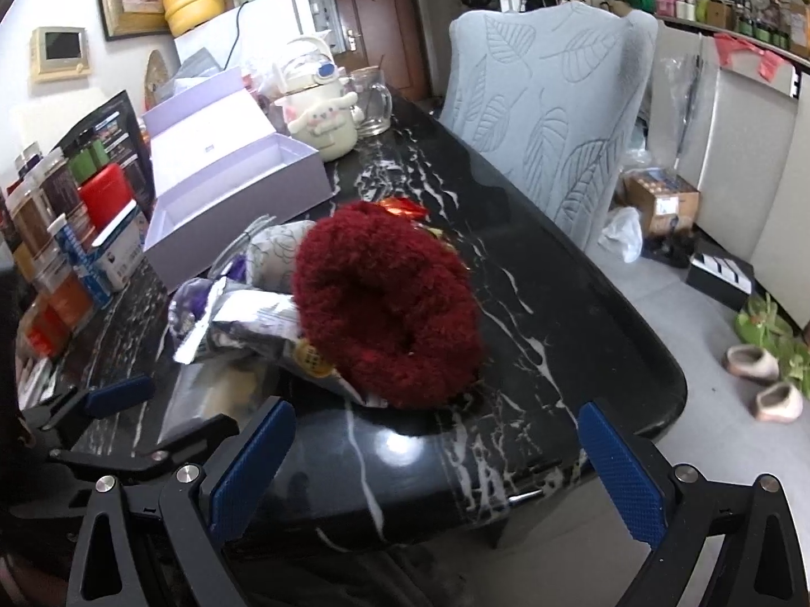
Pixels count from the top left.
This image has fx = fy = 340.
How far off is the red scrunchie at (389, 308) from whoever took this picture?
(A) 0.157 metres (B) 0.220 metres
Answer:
(A)
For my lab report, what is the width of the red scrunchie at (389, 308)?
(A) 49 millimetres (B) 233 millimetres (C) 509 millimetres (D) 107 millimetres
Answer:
(D)
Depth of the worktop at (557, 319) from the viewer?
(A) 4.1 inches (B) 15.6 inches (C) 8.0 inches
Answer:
(C)
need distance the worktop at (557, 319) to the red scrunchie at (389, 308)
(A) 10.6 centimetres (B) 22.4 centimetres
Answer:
(A)
